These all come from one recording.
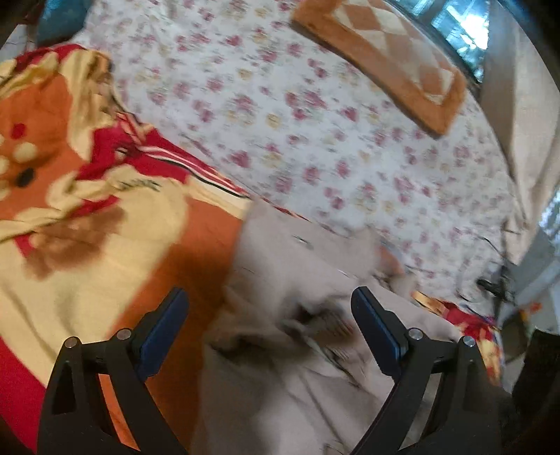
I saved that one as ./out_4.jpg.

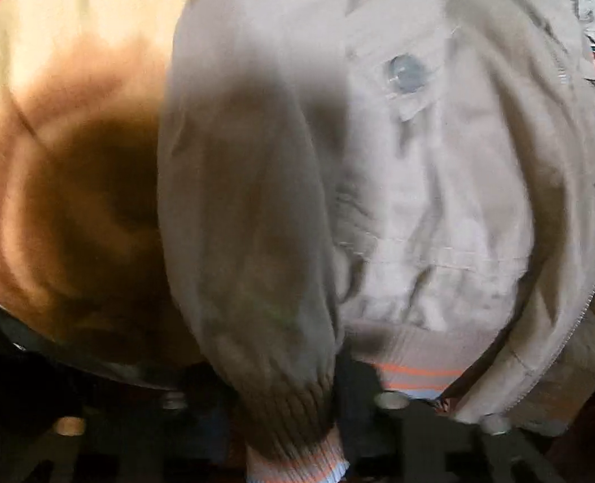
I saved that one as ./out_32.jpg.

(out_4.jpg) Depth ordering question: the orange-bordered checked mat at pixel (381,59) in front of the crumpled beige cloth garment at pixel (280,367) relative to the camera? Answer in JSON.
{"result": false}
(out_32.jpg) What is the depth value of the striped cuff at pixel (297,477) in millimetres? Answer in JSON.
{"result_mm": 86}
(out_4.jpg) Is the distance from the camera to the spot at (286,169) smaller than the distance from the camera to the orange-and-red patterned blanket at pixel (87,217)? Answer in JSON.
{"result": false}
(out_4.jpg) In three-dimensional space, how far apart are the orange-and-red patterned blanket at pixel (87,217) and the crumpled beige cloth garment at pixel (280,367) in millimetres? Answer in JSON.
{"result_mm": 218}
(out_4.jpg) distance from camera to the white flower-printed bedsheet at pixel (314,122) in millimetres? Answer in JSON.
{"result_mm": 318}
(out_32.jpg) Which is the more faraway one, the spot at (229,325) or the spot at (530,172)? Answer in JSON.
{"result": "spot at (530,172)"}
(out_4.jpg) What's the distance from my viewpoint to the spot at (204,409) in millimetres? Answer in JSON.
{"result_mm": 99}
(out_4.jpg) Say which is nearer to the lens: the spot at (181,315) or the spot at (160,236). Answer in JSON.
{"result": "spot at (181,315)"}
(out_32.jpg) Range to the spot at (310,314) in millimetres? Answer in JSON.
{"result_mm": 80}
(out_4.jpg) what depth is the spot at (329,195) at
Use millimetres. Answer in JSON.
{"result_mm": 345}
